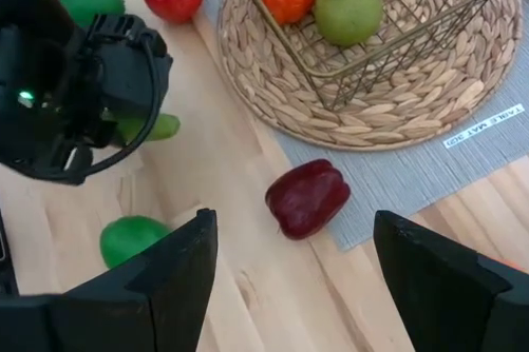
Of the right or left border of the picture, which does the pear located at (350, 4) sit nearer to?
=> Right.
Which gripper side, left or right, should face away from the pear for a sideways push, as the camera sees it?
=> Left.
